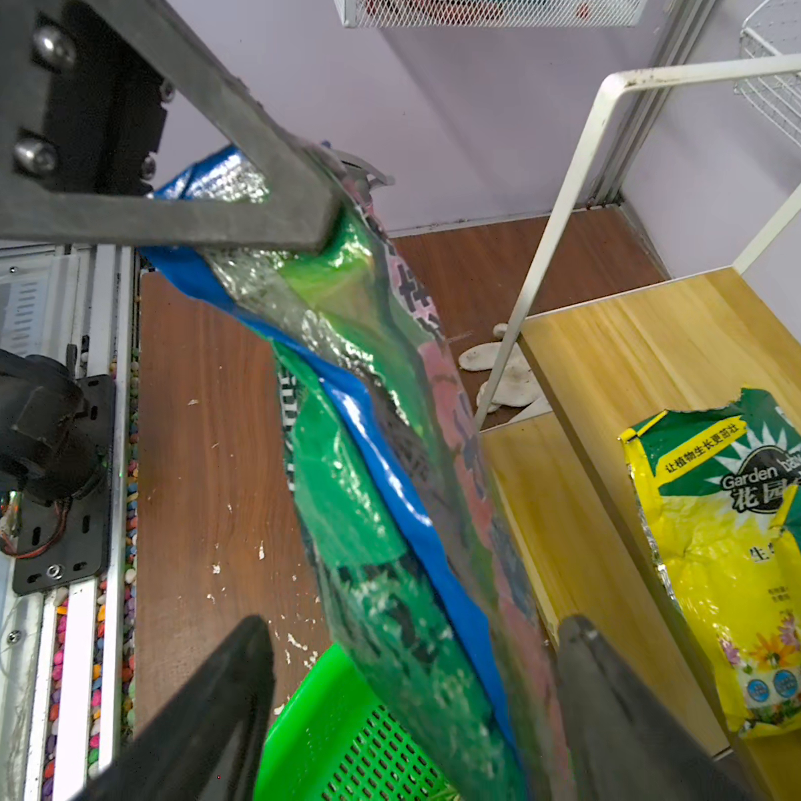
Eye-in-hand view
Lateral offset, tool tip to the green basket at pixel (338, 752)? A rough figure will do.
0.06m to the left
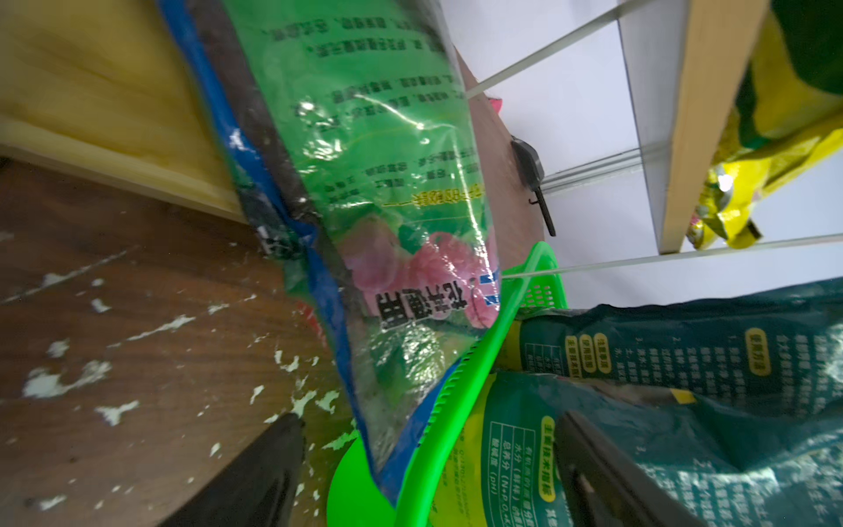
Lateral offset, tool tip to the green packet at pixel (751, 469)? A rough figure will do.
0.15m to the right
